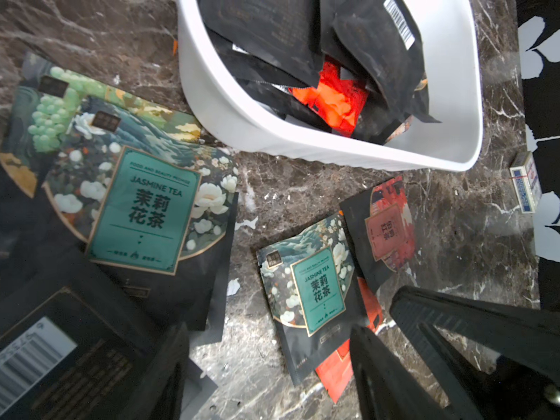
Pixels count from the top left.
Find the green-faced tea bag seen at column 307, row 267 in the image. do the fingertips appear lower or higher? Lower
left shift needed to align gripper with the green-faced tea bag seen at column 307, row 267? No
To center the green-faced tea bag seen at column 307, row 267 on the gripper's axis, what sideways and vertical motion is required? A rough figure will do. 2 cm to the right / 3 cm down
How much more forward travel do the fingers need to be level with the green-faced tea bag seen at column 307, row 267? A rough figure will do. Approx. 7 cm
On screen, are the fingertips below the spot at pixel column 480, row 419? No
